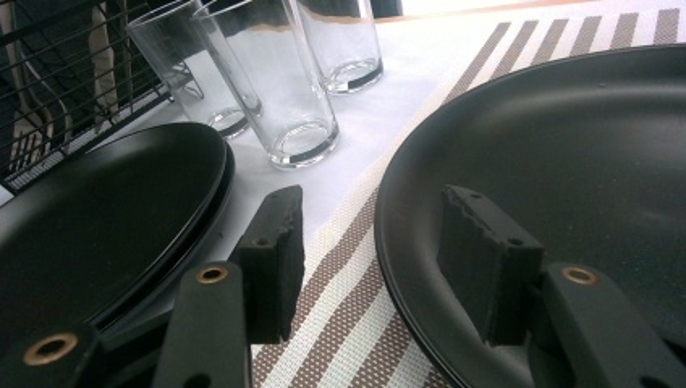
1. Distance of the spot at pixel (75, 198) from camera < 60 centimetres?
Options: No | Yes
Yes
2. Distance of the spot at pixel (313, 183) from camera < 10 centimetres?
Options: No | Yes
No
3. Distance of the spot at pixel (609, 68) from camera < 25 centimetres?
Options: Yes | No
Yes
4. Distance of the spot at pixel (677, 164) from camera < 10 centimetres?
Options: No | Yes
No
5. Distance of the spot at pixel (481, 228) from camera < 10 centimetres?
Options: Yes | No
Yes
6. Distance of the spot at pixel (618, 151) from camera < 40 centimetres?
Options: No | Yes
Yes
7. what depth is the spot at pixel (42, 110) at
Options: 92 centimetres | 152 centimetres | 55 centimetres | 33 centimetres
33 centimetres
